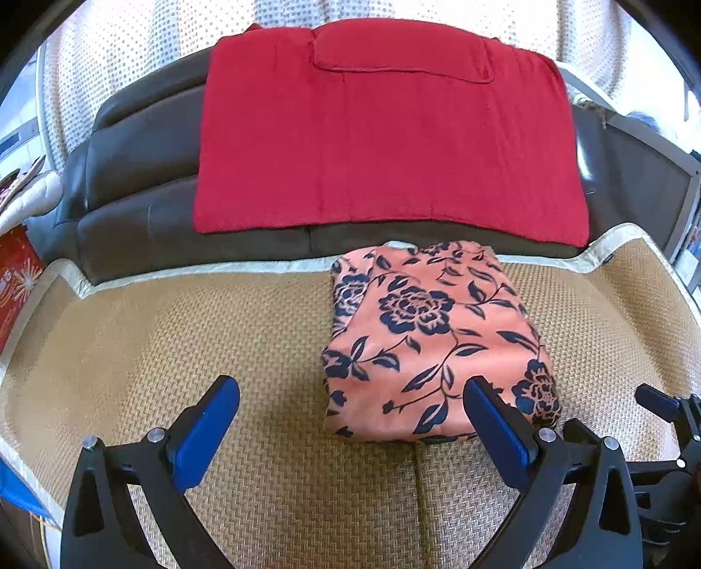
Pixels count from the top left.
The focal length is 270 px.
I need to know: is pixel (486, 126) over 900 millimetres from the camera? Write 1 for yes and 0 for no.

0

Please report the distance between the lens and pixel (207, 261). Report lengths in millimeters.

485

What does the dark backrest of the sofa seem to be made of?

It seems to be made of leather or a leather-like material.

Say which is more distant from the camera: the red towel at (386, 131) or the woven straw mat at (175, 350).

red towel

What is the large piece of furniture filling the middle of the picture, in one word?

Sofa

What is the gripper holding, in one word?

Nothing

